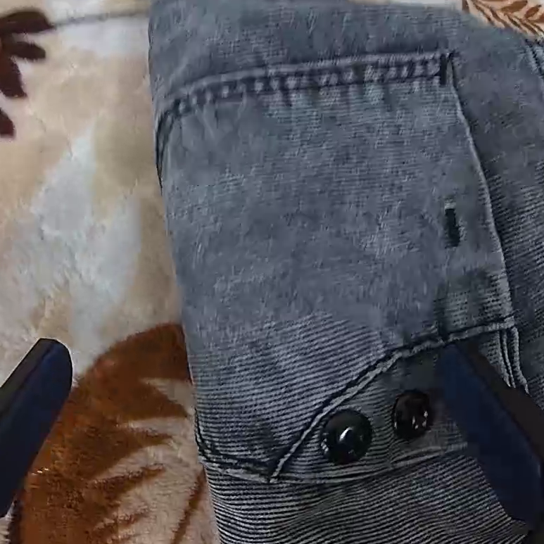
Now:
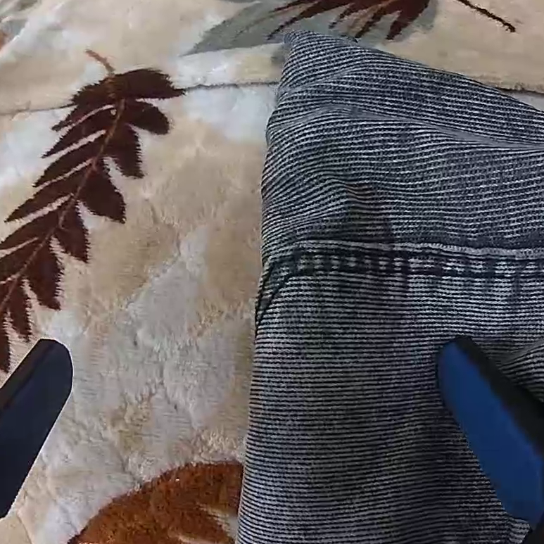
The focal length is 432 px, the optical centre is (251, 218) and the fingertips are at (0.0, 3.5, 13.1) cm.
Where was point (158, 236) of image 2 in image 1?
[49, 141]
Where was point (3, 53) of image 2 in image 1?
out of view
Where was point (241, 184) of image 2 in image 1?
[119, 90]
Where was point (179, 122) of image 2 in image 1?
[55, 50]
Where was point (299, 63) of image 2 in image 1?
out of view
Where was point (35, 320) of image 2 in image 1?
out of view
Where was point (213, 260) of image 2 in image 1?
[103, 153]
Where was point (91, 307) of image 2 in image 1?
out of view
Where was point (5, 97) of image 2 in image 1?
out of view
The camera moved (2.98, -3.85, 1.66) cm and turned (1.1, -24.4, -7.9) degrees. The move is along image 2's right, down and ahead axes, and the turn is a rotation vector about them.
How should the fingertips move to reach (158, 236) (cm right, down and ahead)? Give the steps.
Match in image 1: (49, 141)
Lens distortion: too large to triangulate
Depth ≈ 15.3 cm
Right of the camera = (x − centre x) × depth / focal length = (158 − 251) × 15.3 / 432 = -3.3 cm
Down from the camera = (y − centre y) × depth / focal length = (236 − 218) × 15.3 / 432 = 0.6 cm
Offset = (right, down, depth) − fingertips = (-3.3, 0.6, 15.3) − (0.0, 3.5, 13.1) = (-3.3, -2.9, 2.2) cm
Is that point where the fingertips would close? no
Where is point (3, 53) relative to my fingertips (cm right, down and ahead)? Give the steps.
Match in image 1: out of view, so can't triangulate
Depth ≈ 21.3 cm
Right of the camera ≈ -14.8 cm
Down from the camera ≈ -9.8 cm
Offset = (right, down, depth) − fingertips = (-14.8, -9.8, 21.3) − (0.0, 3.5, 13.1) = (-14.8, -13.3, 8.2) cm
Is that point where the fingertips would close? no
